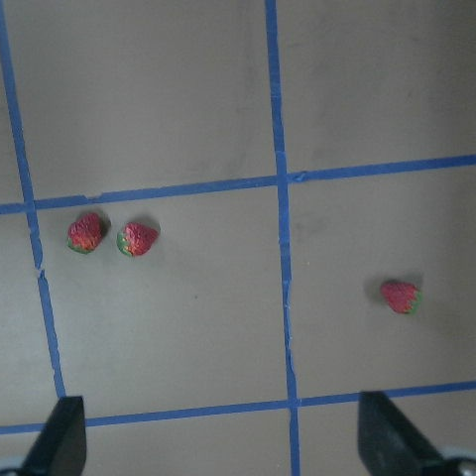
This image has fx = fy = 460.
I need to center on the strawberry at pixel 404,297. Shift left or right?
Answer:
right
600mm forward along the gripper axis — would that still leave it short of the strawberry at pixel 404,297?
Answer:
nope
